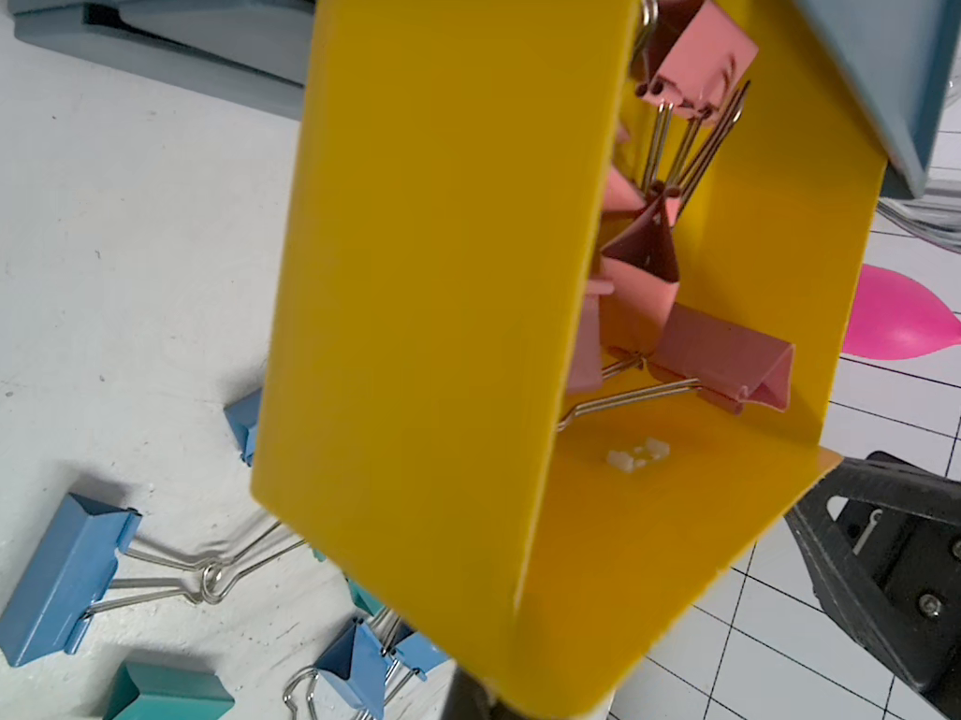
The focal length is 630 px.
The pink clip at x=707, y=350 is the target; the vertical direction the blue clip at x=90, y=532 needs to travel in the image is up.
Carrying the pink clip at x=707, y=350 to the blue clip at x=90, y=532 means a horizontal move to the left in the frame.
